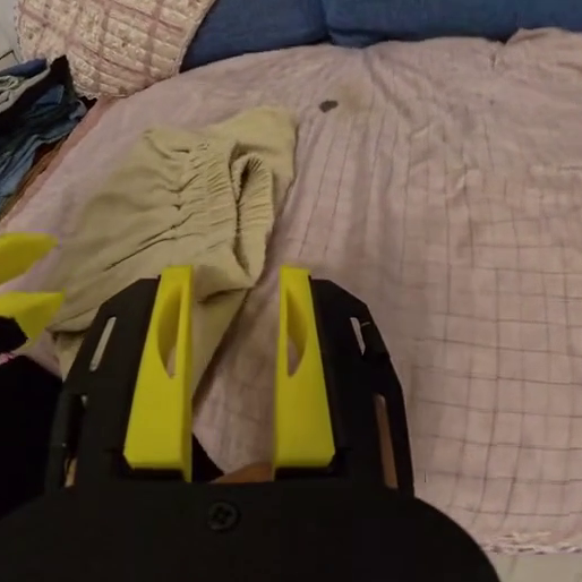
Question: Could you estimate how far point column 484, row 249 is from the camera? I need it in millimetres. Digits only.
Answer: 254

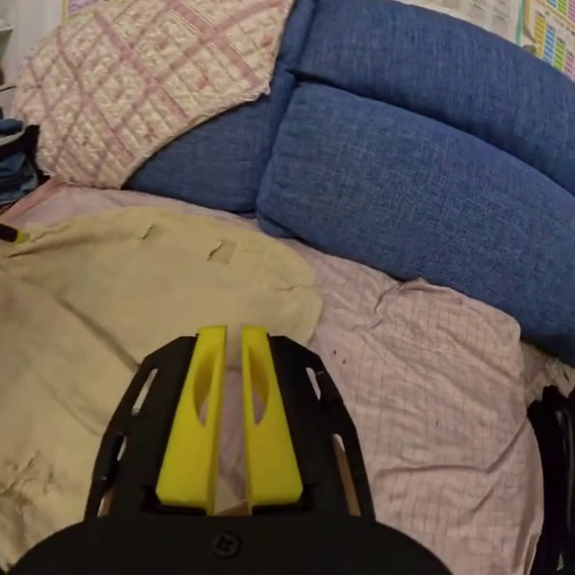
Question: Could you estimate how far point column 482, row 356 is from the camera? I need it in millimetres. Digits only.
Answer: 485

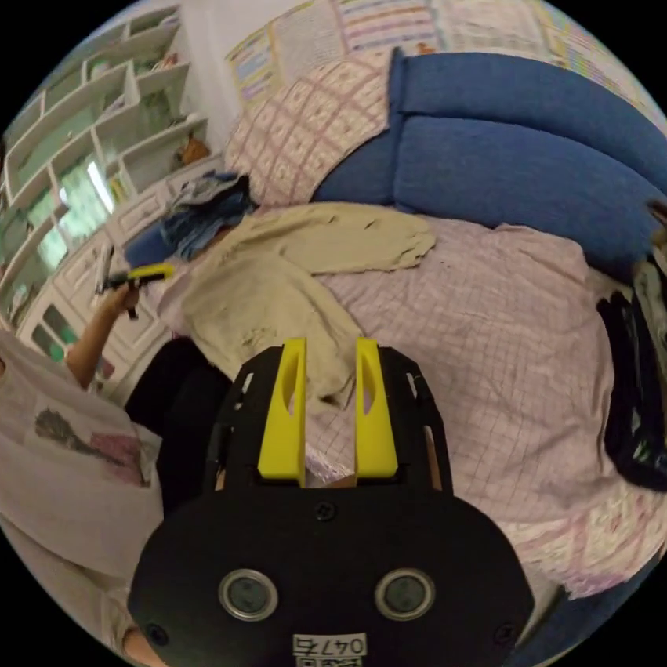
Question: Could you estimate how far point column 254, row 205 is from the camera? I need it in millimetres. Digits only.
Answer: 1115

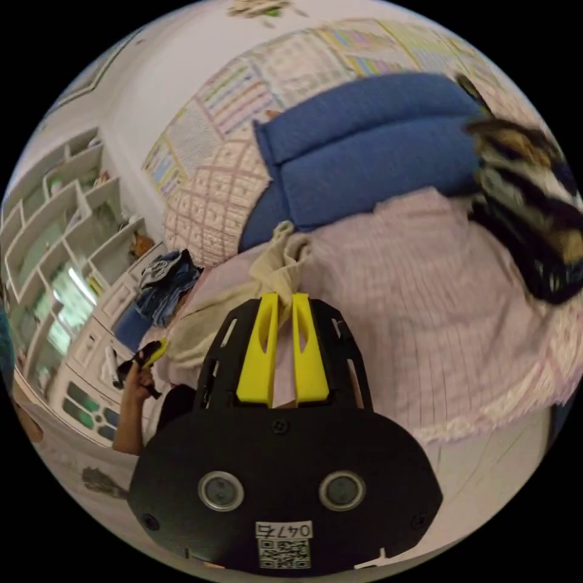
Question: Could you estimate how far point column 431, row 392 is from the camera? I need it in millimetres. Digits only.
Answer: 196

